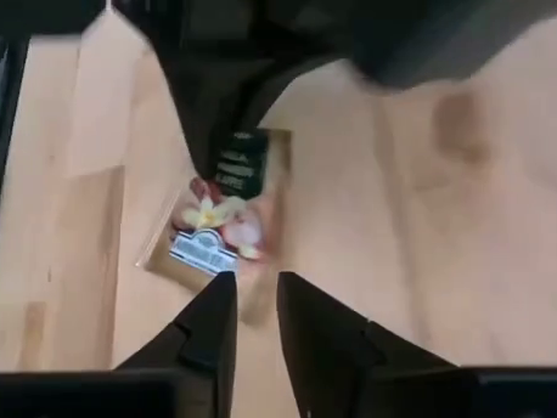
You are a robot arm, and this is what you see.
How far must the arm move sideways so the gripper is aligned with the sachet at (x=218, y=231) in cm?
My estimate is 1.3 cm left.

